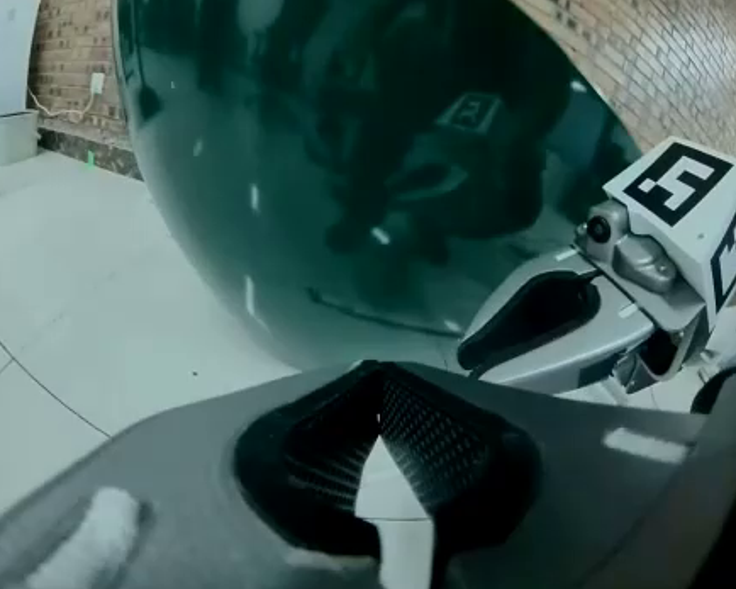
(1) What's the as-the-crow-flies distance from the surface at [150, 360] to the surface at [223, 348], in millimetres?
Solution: Approximately 130mm.
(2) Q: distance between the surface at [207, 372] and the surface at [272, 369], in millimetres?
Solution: Approximately 113mm.
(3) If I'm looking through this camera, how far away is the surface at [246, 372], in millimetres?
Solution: Approximately 438mm.
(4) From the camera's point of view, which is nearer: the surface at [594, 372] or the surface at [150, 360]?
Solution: The surface at [594, 372].
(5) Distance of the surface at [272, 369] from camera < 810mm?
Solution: Yes.
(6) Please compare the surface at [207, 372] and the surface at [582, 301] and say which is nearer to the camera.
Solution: The surface at [582, 301].
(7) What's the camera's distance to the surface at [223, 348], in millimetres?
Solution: Approximately 447mm.
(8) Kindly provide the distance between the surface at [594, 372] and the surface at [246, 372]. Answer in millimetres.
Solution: Approximately 476mm.
